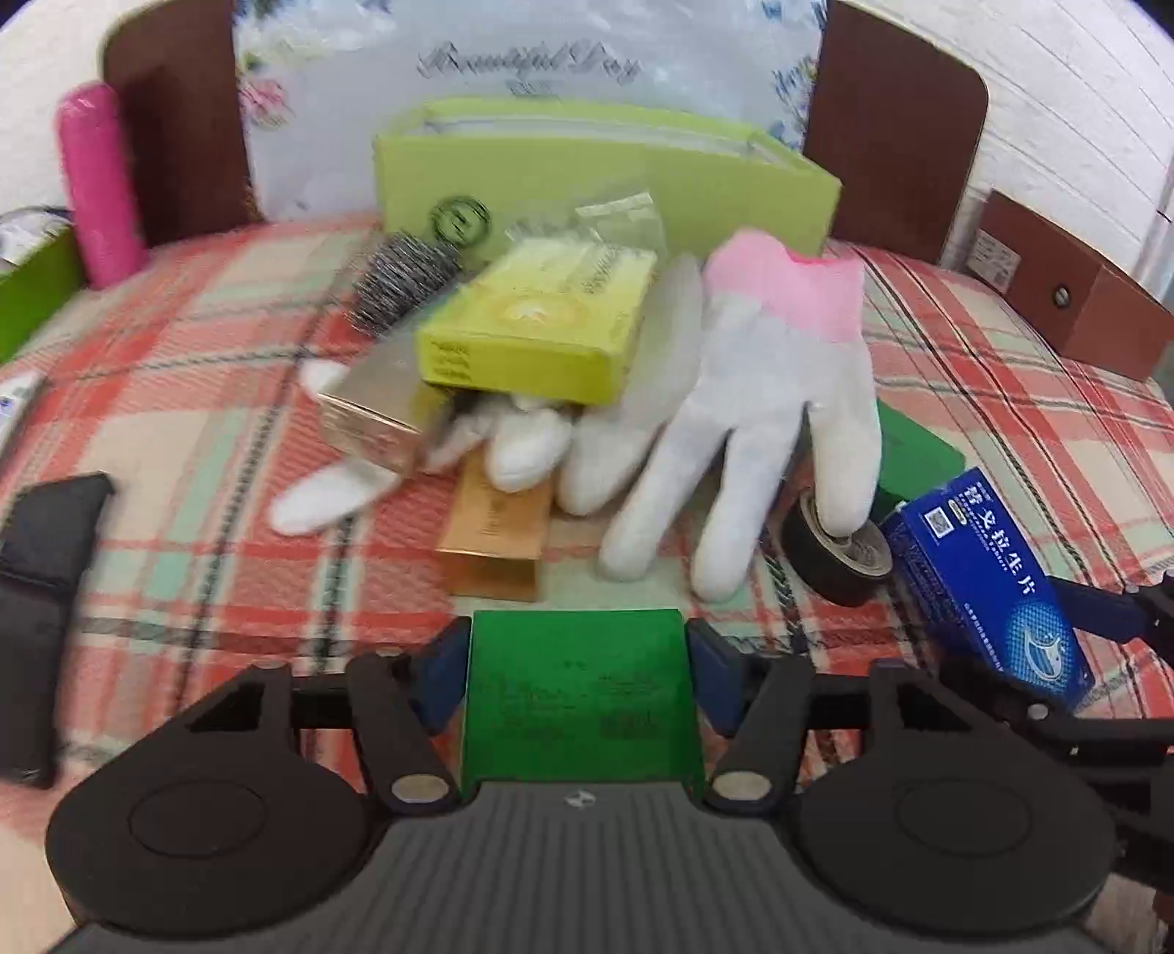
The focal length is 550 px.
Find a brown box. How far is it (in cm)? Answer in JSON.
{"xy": [491, 544], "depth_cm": 16.0}
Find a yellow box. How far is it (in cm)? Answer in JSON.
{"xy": [548, 323], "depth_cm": 17.0}
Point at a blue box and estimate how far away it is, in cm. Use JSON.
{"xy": [984, 594], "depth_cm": 15.3}
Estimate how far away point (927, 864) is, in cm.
4.0
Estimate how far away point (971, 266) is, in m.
0.464
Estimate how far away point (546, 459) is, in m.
0.167
